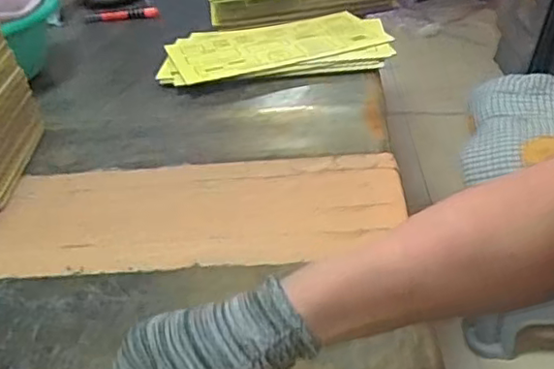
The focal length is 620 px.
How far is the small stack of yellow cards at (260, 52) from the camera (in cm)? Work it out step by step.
Edge pixels: (164, 61), (394, 40)
Physical size ≈ 33.7 cm
Size in pixels = √((394 − 164)² + (61 − 40)²) = 231 px
Depth = focal length × physical size ÷ size in pixels = 620 × 33.7 ÷ 231 = 90.5 cm
